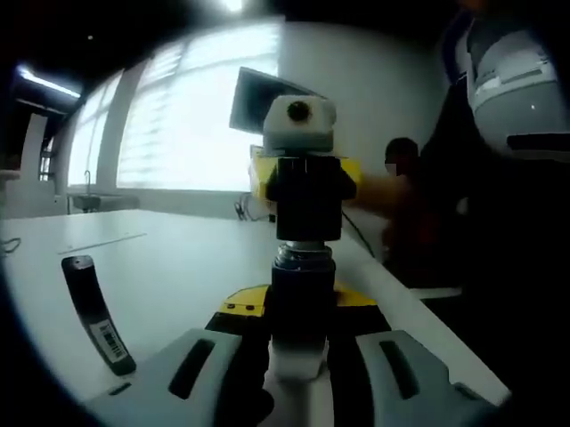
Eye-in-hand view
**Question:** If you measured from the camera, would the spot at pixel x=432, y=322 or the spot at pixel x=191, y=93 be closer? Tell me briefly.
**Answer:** Closer: the spot at pixel x=432, y=322

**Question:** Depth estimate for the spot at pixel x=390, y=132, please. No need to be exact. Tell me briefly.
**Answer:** I'd estimate 1.2 metres.

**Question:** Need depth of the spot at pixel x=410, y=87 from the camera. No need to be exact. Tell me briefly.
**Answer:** 1.2 metres, roughly.

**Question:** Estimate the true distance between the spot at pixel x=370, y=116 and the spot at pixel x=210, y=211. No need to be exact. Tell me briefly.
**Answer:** Around 1.4 metres.

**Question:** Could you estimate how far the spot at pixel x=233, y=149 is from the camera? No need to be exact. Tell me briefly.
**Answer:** Somewhere near 1.3 metres.

